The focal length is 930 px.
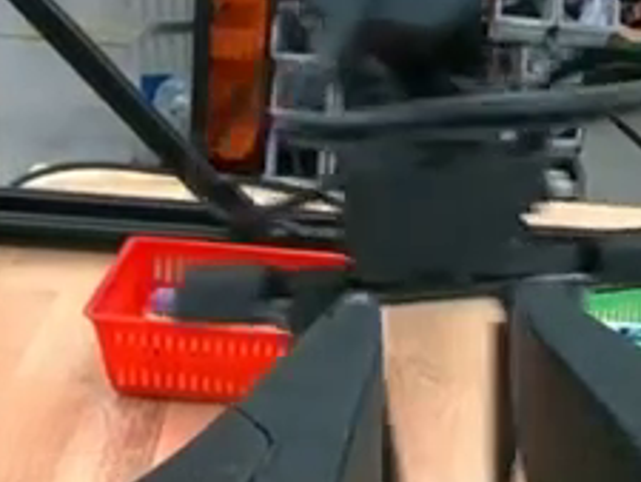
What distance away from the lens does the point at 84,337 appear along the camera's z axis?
0.597 m

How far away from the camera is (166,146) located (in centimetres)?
68.8

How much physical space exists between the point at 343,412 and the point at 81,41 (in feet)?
2.044

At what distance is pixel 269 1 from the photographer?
2.511 metres

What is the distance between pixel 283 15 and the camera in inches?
95.09

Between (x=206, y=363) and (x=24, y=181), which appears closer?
(x=206, y=363)

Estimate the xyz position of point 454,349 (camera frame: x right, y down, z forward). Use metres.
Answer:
(0.090, 0.072, 0.623)

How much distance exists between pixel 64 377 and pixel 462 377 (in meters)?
0.244

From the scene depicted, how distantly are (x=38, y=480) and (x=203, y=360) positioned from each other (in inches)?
4.23

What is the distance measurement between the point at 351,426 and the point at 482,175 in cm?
20.8

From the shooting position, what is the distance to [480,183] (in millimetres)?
273

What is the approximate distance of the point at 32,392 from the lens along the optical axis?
0.541 meters

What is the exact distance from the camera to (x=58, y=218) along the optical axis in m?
0.726

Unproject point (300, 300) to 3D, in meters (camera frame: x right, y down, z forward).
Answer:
(-0.007, 0.020, 0.320)

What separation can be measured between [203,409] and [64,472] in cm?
9.0

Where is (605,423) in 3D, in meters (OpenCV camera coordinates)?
(0.023, 0.015, 0.076)

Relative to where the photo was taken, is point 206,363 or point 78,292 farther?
point 78,292

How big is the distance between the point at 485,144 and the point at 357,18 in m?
0.053

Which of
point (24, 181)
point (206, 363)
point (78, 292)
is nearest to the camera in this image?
point (206, 363)

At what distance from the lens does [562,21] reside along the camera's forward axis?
7.070ft

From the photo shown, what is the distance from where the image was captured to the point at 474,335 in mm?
641

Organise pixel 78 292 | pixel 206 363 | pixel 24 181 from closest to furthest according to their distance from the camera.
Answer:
pixel 206 363 < pixel 78 292 < pixel 24 181
